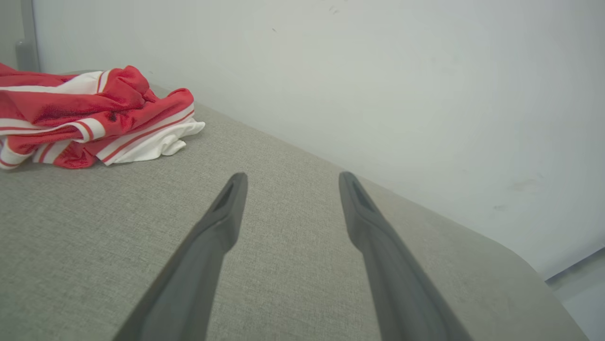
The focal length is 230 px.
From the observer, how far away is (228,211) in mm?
84

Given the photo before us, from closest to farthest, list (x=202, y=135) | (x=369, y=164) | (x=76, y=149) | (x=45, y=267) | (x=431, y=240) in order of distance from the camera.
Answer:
(x=45, y=267)
(x=76, y=149)
(x=202, y=135)
(x=431, y=240)
(x=369, y=164)

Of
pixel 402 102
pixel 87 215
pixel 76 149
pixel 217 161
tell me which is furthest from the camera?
pixel 402 102

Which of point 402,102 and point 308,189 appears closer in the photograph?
point 308,189

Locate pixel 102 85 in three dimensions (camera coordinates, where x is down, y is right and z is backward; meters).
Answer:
(-0.090, -0.226, -0.258)

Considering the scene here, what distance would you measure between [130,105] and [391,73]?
533 mm

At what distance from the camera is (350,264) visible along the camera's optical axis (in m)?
0.28

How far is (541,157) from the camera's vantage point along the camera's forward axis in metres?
0.63

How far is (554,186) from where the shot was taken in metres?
0.68

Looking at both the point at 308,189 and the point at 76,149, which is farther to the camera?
the point at 308,189

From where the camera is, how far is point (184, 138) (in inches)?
13.44

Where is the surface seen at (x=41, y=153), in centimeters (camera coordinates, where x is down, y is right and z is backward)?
(-1.0, -25.2, -21.4)

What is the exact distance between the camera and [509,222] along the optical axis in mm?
760

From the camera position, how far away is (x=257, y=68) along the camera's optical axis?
58.4 cm

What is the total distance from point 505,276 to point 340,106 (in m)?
0.50

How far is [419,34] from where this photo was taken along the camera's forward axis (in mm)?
511

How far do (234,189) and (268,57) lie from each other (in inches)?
21.54

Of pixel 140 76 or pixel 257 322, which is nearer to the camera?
pixel 257 322

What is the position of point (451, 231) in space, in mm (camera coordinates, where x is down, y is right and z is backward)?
(141, 316, -476)

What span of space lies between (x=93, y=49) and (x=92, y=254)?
68.6 centimetres

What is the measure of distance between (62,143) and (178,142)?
0.12m

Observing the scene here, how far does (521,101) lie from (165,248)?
0.80 metres

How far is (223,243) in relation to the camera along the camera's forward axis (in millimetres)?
82
